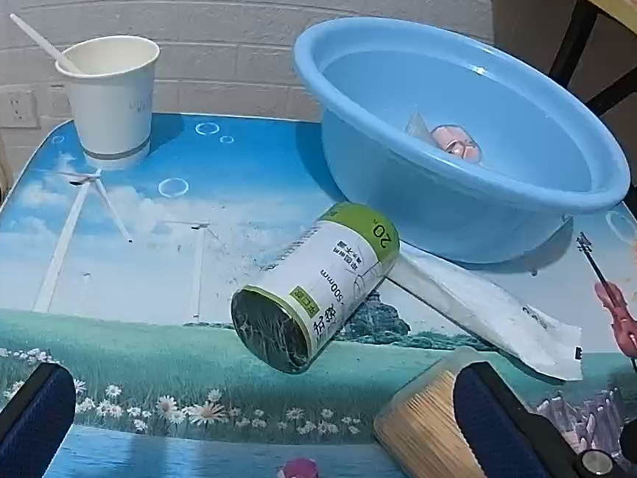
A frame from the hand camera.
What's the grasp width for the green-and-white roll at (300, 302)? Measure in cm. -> The green-and-white roll at (300, 302): about 4.4 centimeters.
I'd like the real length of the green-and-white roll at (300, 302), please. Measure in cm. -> Maybe 9.9 centimeters.
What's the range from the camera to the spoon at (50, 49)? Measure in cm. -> Depth: 26.5 centimeters.
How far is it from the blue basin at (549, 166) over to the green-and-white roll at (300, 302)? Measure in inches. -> They're about 10.8 inches apart.
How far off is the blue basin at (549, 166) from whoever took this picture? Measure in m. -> The blue basin at (549, 166) sits about 0.325 meters away.
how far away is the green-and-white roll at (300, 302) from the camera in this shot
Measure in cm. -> That's 19.4 centimeters.
